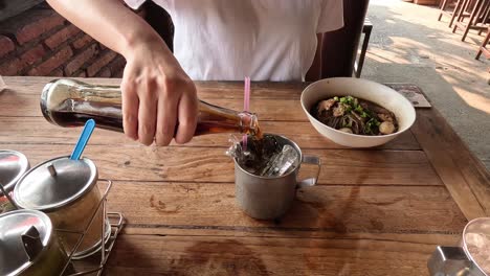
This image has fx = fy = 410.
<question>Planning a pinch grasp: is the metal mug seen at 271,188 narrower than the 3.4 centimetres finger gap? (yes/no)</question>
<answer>No.</answer>
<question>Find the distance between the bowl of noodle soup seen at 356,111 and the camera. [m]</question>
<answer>0.551 metres.</answer>
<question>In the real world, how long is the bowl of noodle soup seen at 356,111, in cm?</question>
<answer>15.7 centimetres.</answer>
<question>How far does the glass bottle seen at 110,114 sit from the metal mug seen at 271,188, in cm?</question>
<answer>17.8 centimetres.</answer>
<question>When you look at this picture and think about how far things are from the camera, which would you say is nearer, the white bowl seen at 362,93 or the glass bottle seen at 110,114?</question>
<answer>The glass bottle.</answer>
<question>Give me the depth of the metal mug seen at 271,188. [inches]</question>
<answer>15.8 inches.</answer>
